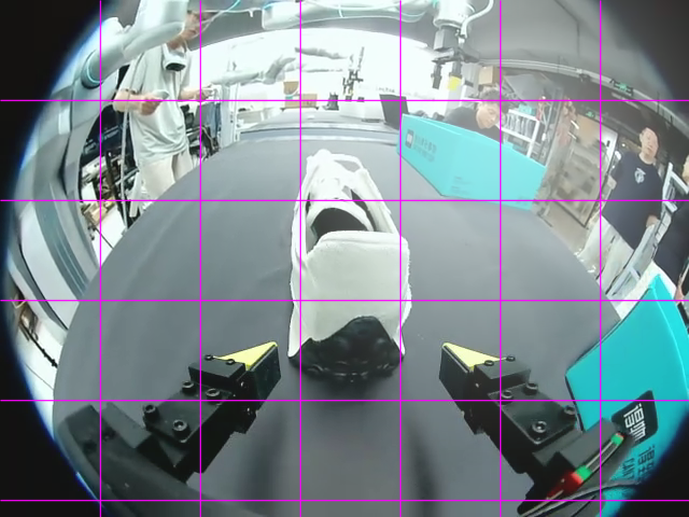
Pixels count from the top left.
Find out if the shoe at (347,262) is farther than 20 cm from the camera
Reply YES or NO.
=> NO.
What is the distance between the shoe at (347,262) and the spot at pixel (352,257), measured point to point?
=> 0.3 cm.
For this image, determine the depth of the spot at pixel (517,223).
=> 41.1 cm.
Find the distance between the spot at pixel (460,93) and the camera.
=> 337.9 cm.
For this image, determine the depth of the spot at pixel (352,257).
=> 9.6 cm.
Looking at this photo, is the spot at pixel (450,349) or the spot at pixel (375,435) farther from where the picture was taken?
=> The spot at pixel (375,435).
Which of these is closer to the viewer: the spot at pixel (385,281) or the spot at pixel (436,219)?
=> The spot at pixel (385,281).
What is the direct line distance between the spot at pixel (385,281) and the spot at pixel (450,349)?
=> 4.3 cm.
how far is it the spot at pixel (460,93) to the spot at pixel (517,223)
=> 490.3 cm.
